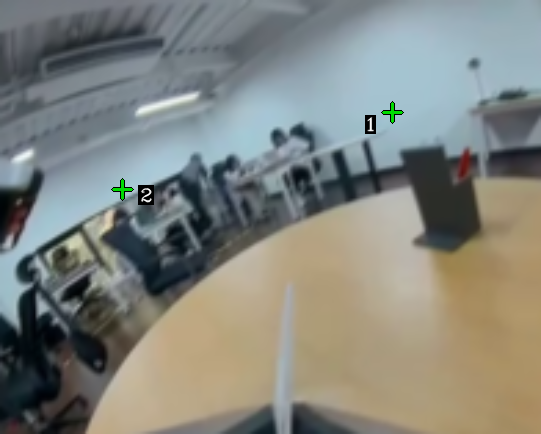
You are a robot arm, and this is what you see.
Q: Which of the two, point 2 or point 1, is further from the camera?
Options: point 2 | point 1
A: point 2
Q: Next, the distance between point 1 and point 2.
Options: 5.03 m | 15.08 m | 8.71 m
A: 5.03 m
